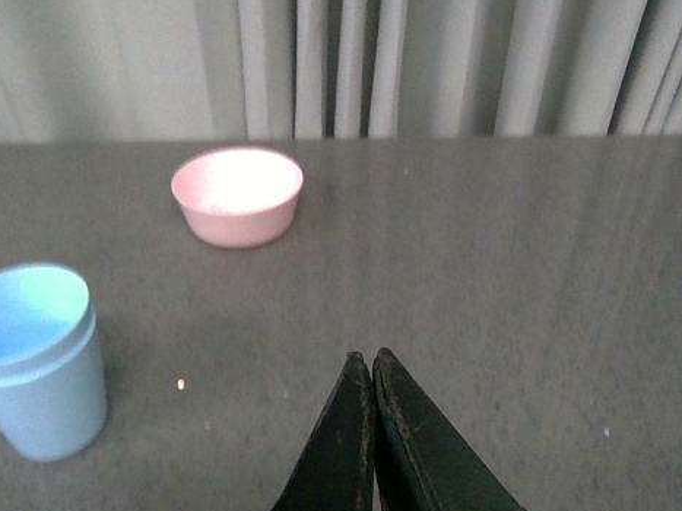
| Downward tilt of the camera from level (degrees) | 36 |
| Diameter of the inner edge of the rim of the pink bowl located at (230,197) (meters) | 0.112 |
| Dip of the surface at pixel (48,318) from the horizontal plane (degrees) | 83 |
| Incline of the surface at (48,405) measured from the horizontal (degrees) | 85 |
